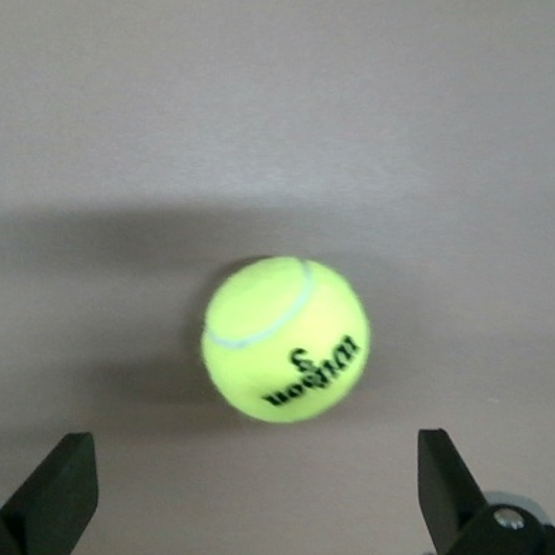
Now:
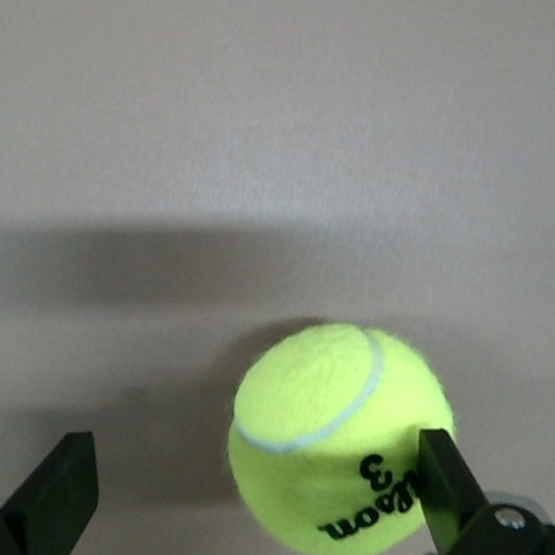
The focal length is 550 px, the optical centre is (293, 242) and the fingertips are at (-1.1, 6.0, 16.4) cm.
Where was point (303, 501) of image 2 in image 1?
[253, 381]
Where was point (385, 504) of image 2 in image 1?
[308, 382]
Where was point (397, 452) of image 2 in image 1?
[318, 349]
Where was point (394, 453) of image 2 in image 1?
[316, 349]
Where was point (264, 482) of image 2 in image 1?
[226, 368]
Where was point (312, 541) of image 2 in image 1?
[260, 408]
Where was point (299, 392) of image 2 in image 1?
[249, 306]
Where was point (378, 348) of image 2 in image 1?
[310, 275]
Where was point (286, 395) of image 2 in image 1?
[240, 308]
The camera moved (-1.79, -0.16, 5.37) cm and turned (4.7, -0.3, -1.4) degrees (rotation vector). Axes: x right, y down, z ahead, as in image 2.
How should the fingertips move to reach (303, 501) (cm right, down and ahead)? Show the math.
Match in image 1: (253, 381)
Lens distortion: small
Without the rotation = (253, 381) rotated by (-4.7, 0.3, 1.4) degrees = (251, 429)
Shift in y = 429 - 501 = -72 px
Pixels from centre = 429 - 242 = 187 px
Depth = (focal length * move down - pixels from centre * move ahead) / shift = (550 * (-0.16) - 187 * 5.37) / (-72) = (-88 - 1004.19) / (-72) = -1092.19 / (-72) = 15.2 cm
Right of the camera = (x - centre x) * depth / focal length = (303 - 293) * 15.2 / 550 = 0.3 cm
Down from the camera = (y - centre y) * depth / focal length = (501 - 242) * 15.2 / 550 = 7.2 cm
From the fingertips = (right, down, depth) - fingertips = (0.3, 7.2, 15.2) - (-1.1, 6.0, 16.4) = (1.4, 1.2, -1.2) cm
Between the fingers? maybe
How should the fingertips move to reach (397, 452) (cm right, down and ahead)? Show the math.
Match in image 1: (318, 349)
Lens distortion: small
Without the rotation = (318, 349) rotated by (-4.7, 0.3, 1.4) degrees = (318, 397)
Shift in x = 318 - 397 = -79 px
Pixels from centre = 318 - 293 = 25 px
Depth = (focal length * move right - pixels from centre * move ahead) / shift = (550 * (-1.79) - 25 * 5.37) / (-79) = (-984.5 - 134.25) / (-79) = -1118.75 / (-79) = 14.2 cm
Right of the camera = (x - centre x) * depth / focal length = (397 - 293) * 14.2 / 550 = 2.7 cm
Down from the camera = (y - centre y) * depth / focal length = (452 - 242) * 14.2 / 550 = 5.4 cm
From the fingertips = (right, down, depth) - fingertips = (2.7, 5.4, 14.2) - (-1.1, 6.0, 16.4) = (3.8, -0.6, -2.2) cm
Between the fingers? maybe
